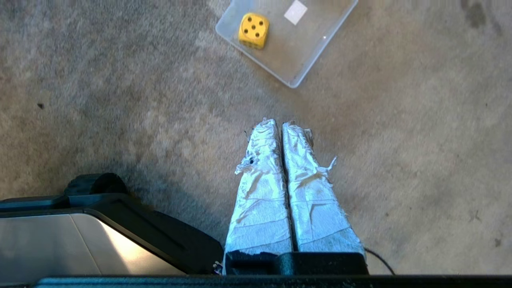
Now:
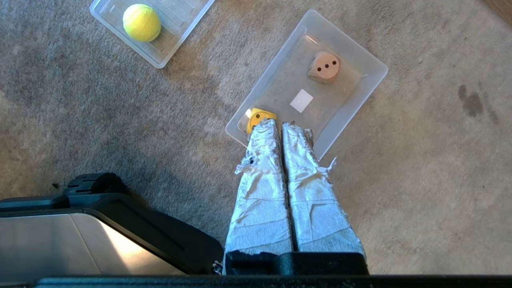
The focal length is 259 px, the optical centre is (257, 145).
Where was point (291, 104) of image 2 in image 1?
[285, 16]
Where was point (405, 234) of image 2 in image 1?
[405, 156]
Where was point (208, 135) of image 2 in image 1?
[199, 51]
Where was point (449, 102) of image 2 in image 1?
[450, 12]
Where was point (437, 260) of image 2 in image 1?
[439, 185]
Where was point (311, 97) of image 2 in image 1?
[305, 8]
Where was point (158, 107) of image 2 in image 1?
[147, 21]
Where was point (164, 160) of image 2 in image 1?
[154, 78]
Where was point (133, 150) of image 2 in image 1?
[122, 67]
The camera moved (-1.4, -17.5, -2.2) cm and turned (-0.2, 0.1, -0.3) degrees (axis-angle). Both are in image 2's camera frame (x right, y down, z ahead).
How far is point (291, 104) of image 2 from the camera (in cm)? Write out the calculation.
Same point in image 1: (285, 16)
Lens distortion: small
With the camera's turn undone = (285, 16) rotated by (0.2, -0.1, 0.3) degrees = (285, 15)
Shift in y = 15 − 104 = -89 px
Pixels from centre = 15 − 145 = -130 px
Depth = (focal length × move down − pixels from centre × move ahead) / shift = (259 × (-17.5) − (-130) × (-2.2)) / (-89) = (-4532.5 − 286) / (-89) = -4818.5 / (-89) = 54.1 cm
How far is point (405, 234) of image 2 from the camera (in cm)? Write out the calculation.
Same point in image 1: (405, 156)
Lens distortion: small
With the camera's turn undone = (405, 156) rotated by (0.2, -0.1, 0.3) degrees = (404, 156)
Shift in y = 156 − 234 = -78 px
Pixels from centre = 156 − 145 = 11 px
Depth = (focal length × move down − pixels from centre × move ahead) / shift = (259 × (-17.5) − 11 × (-2.2)) / (-78) = (-4532.5 − (-24.2)) / (-78) = -4508.3 / (-78) = 57.8 cm
